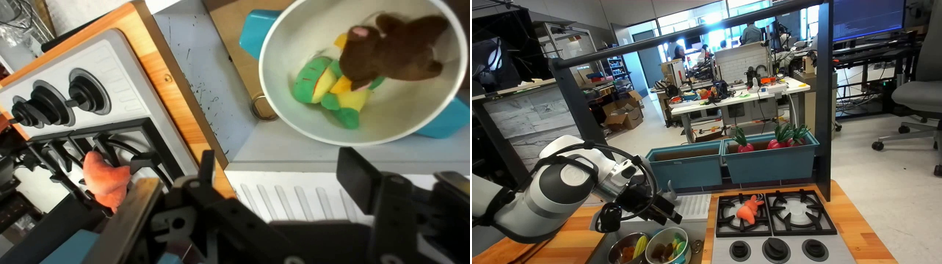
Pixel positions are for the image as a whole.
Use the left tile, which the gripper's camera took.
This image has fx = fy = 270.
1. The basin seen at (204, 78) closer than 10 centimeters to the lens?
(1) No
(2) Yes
1
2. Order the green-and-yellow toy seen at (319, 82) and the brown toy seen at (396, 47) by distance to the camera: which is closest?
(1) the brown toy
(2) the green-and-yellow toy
1
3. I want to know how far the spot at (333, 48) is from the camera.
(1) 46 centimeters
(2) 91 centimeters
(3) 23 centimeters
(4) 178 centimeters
3
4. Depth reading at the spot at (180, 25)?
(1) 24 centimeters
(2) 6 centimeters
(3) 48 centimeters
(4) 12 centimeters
1
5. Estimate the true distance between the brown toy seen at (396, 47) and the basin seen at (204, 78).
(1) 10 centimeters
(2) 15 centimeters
2
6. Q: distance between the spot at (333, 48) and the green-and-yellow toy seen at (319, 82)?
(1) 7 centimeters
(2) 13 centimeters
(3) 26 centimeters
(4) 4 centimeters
4
